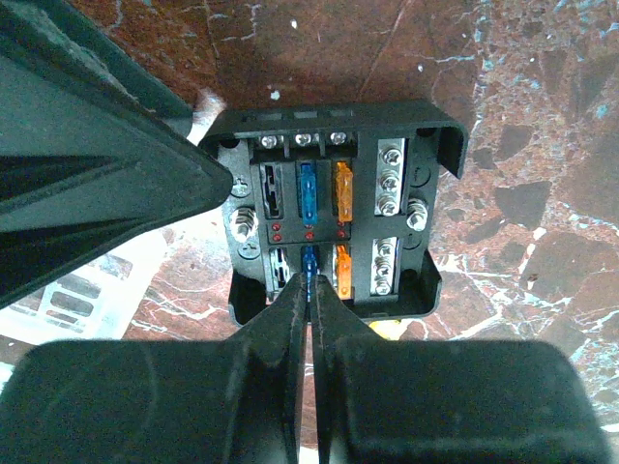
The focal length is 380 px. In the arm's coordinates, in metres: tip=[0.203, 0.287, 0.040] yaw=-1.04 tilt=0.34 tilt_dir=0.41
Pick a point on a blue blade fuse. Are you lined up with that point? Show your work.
Blue blade fuse: at (310, 261)
Going straight down, the gripper lands at: (297, 272)
Offset right in the image: about 0.005 m
Offset up in the image: about 0.006 m
Image right, in the arm's axes = (cos(yaw), sin(yaw)) = (cos(-1.04), sin(-1.04)) = (0.506, -0.862)
Image up, in the arm's axes = (-sin(yaw), cos(yaw)) = (0.862, 0.506)
Move = offset right * image right + offset up * image up = 0.005 * (0.506, -0.862) + 0.006 * (0.862, 0.506) = (0.008, -0.001) m
Goal = tip + move = (0.203, 0.287) + (0.008, -0.001) = (0.211, 0.286) m
Length of the move = sqrt(0.008^2 + (-0.001)^2) = 0.008 m
Lined up (within 0.02 m)? 0.008 < 0.02, so yes
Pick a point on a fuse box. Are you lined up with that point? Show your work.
Fuse box: at (332, 198)
Going straight down, the gripper lands at: (297, 272)
Offset right in the image: about 0.013 m
Offset up in the image: about 0.033 m
Image right, in the arm's axes = (cos(yaw), sin(yaw)) = (cos(-1.04), sin(-1.04)) = (0.506, -0.862)
Image up, in the arm's axes = (-sin(yaw), cos(yaw)) = (0.862, 0.506)
Move = offset right * image right + offset up * image up = 0.013 * (0.506, -0.862) + 0.033 * (0.862, 0.506) = (0.035, 0.005) m
Goal = tip + move = (0.203, 0.287) + (0.035, 0.005) = (0.238, 0.292) m
Length of the move = sqrt(0.035^2 + 0.005^2) = 0.035 m
Lined up (within 0.02 m)? 0.035 >= 0.02, so no
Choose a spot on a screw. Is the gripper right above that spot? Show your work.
Screw: at (392, 157)
Going straight down, the gripper lands at: (297, 272)
Offset right in the image: about 0.033 m
Offset up in the image: about 0.048 m
Image right, in the arm's axes = (cos(yaw), sin(yaw)) = (cos(-1.04), sin(-1.04)) = (0.506, -0.862)
Image up, in the arm's axes = (-sin(yaw), cos(yaw)) = (0.862, 0.506)
Move = offset right * image right + offset up * image up = 0.033 * (0.506, -0.862) + 0.048 * (0.862, 0.506) = (0.058, -0.004) m
Goal = tip + move = (0.203, 0.287) + (0.058, -0.004) = (0.261, 0.283) m
Length of the move = sqrt(0.058^2 + (-0.004)^2) = 0.058 m
Lined up (within 0.02 m)? 0.058 >= 0.02, so no
